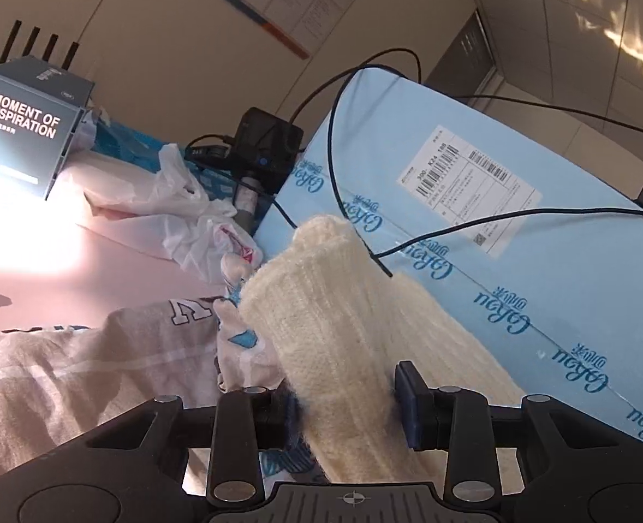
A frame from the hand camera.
How far away does the point at (502, 297) sit from the point where this was shot?
(A) 325 mm (B) 476 mm
=> (A)
Distance from camera to the point at (386, 175) minus distance to the point at (433, 401): what is it?
(A) 180 mm (B) 302 mm (C) 507 mm (D) 852 mm
=> (B)
Checking: how far is the point at (368, 94) from my camera right now?
(A) 236 mm (B) 427 mm
=> (B)
Is the point at (500, 415) less than 200 mm away from where the picture was taken?
(A) No (B) Yes
=> (B)
How far are the point at (502, 297) and the point at (554, 124) from each other?
(A) 6476 mm (B) 10172 mm (C) 4123 mm
=> (C)
